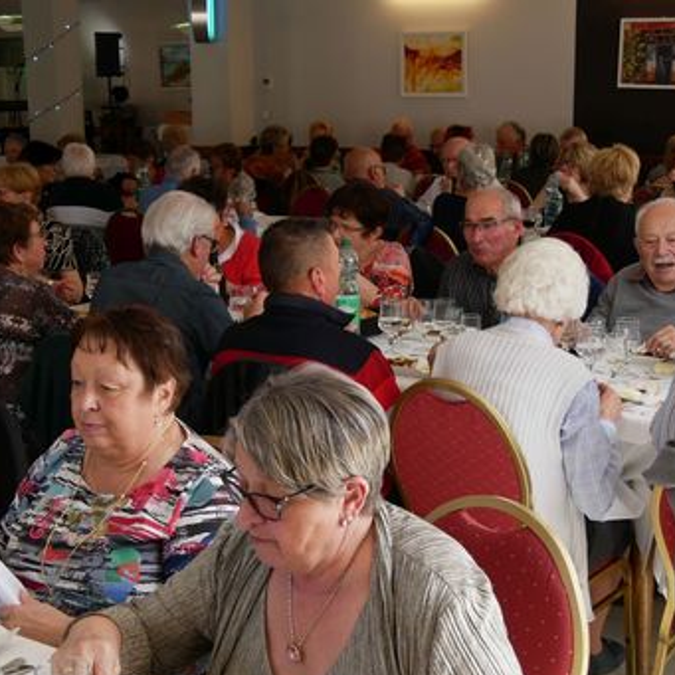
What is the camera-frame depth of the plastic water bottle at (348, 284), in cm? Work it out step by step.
Edges: (350, 240), (350, 328)
Actual size across the line of sight ≈ 35.4 cm
Apparent size = 328 - 240 = 88 px
Focal length ≈ 1260 px
Depth = focal length * actual size / apparent size = 1260 * 35.4 / 88 = 506.9 cm
